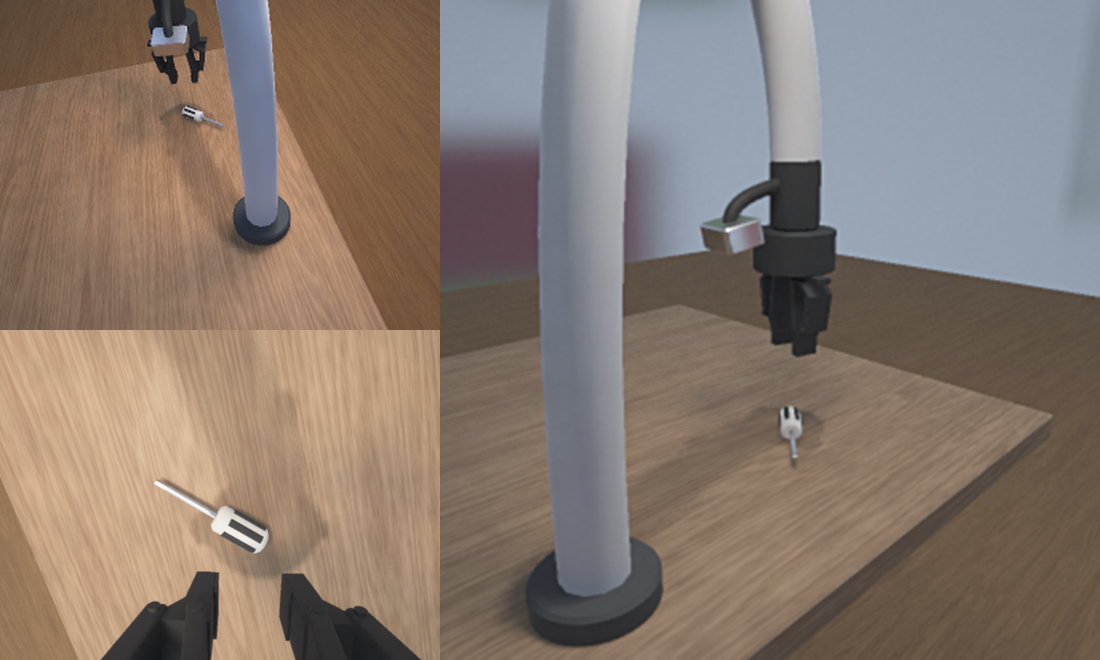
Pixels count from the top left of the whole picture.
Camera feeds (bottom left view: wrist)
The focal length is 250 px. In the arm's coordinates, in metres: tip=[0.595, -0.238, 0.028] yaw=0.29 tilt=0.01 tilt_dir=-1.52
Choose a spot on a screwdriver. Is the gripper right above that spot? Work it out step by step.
Screwdriver: pixel (228, 522)
Going straight down, the gripper lands at: (243, 538)
Gap right in the picture: about -0.011 m
Gap up in the picture: about 0.012 m
Picture right, in the arm's axes = (cos(yaw), sin(yaw)) = (cos(0.29), sin(0.29)) = (0.958, 0.286)
Picture up, in the arm's axes = (-sin(yaw), cos(yaw)) = (-0.286, 0.958)
Move = gap right * picture right + gap up * picture up = -0.011 * (0.958, 0.286) + 0.012 * (-0.286, 0.958) = (-0.014, 0.008) m
Target = tip + move = (0.595, -0.238) + (-0.014, 0.008) = (0.581, -0.230) m
Length of the move = sqrt((-0.014)^2 + 0.008^2) = 0.016 m
Lined up (within 0.02 m)? 0.016 < 0.02, so yes
